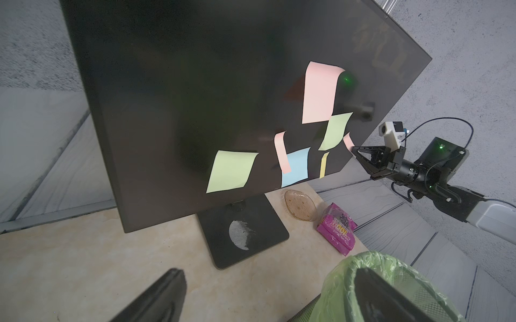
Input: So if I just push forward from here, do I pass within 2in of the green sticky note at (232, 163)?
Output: no
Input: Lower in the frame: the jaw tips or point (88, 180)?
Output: the jaw tips
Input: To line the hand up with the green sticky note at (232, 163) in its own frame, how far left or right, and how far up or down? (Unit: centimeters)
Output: left by 4.9cm; down by 4.0cm
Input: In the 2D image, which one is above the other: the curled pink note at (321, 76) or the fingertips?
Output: the curled pink note at (321, 76)
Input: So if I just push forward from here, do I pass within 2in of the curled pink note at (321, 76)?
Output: no
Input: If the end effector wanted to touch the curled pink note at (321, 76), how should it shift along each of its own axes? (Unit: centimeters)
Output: right by 8.7cm; up by 7.9cm; forward by 22.9cm
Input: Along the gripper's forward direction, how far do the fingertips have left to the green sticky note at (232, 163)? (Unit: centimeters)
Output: 20.1cm
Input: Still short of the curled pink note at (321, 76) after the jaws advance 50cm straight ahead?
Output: no
